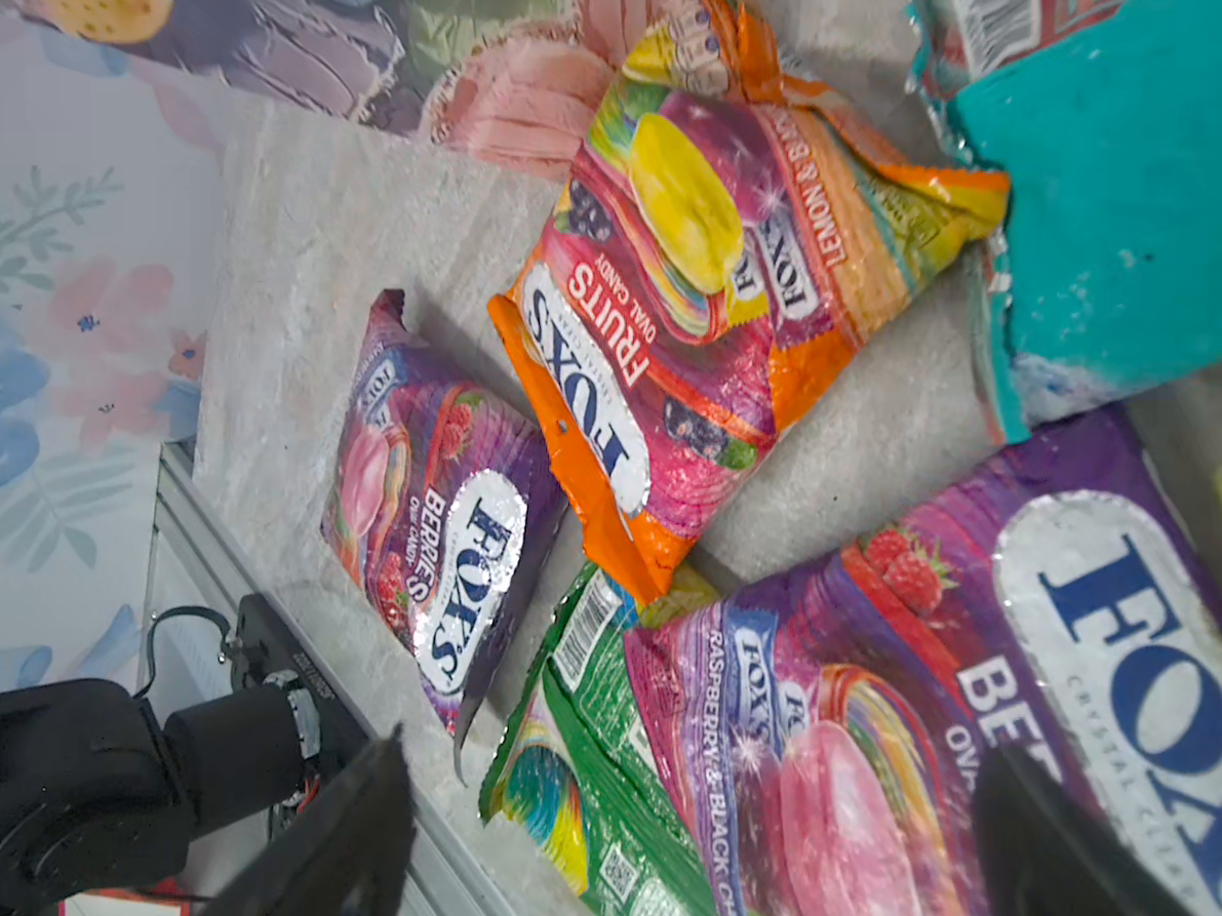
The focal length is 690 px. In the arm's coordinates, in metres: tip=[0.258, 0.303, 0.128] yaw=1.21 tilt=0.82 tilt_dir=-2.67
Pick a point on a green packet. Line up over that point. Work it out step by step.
Green packet: pixel (574, 782)
Spot straight below the gripper: (900, 639)
Gap right in the picture: about -0.114 m
Gap up in the picture: about -0.066 m
Picture right, in the arm's axes = (cos(yaw), sin(yaw)) = (cos(1.21), sin(1.21)) = (0.353, 0.936)
Picture up, in the arm's axes = (-sin(yaw), cos(yaw)) = (-0.936, 0.353)
Move = gap right * picture right + gap up * picture up = -0.114 * (0.353, 0.936) + (-0.066) * (-0.936, 0.353) = (0.022, -0.130) m
Goal = tip + move = (0.258, 0.303) + (0.022, -0.130) = (0.280, 0.173) m
Length of the move = sqrt(0.022^2 + (-0.130)^2) = 0.132 m
Lined up before moving (within 0.02 m)? 0.132 >= 0.02, so no
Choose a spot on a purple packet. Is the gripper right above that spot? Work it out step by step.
Purple packet: pixel (443, 512)
Spot straight below the gripper: (900, 639)
Gap right in the picture: about -0.193 m
Gap up in the picture: about 0.011 m
Picture right, in the arm's axes = (cos(yaw), sin(yaw)) = (cos(1.21), sin(1.21)) = (0.353, 0.936)
Picture up, in the arm's axes = (-sin(yaw), cos(yaw)) = (-0.936, 0.353)
Move = gap right * picture right + gap up * picture up = -0.193 * (0.353, 0.936) + 0.011 * (-0.936, 0.353) = (-0.078, -0.177) m
Goal = tip + move = (0.258, 0.303) + (-0.078, -0.177) = (0.180, 0.126) m
Length of the move = sqrt((-0.078)^2 + (-0.177)^2) = 0.193 m
Lined up (within 0.02 m)? 0.193 >= 0.02, so no
